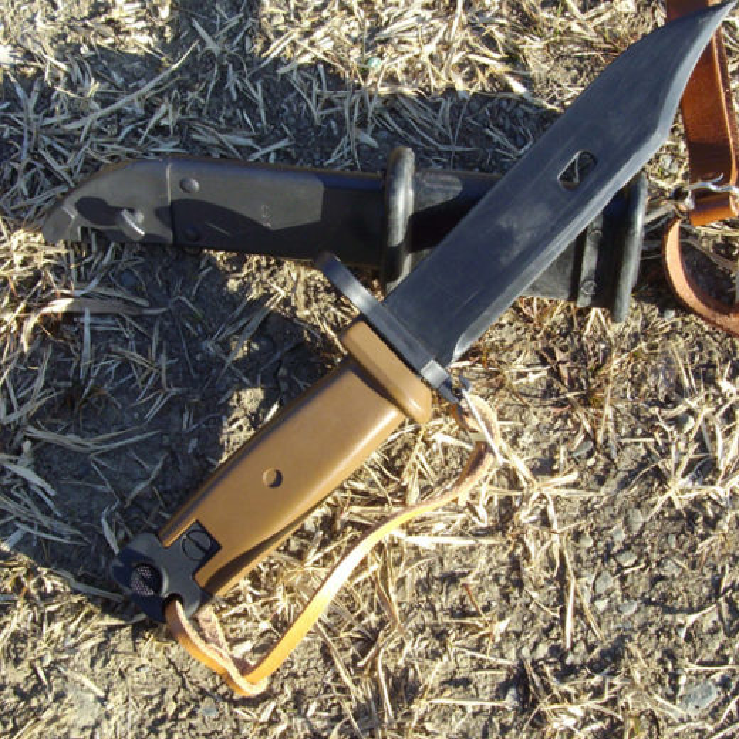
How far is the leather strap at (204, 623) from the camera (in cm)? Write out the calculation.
Endpoints: (182, 649), (498, 427)
Physical span ≈ 12.2 cm
Span in the image = sqrt((498 - 182)^2 + (649 - 427)^2) = 386 px
Focal length ≈ 1130 px
Depth = focal length * physical span / span in the image = 1130 * 12.2 / 386 = 35.7 cm
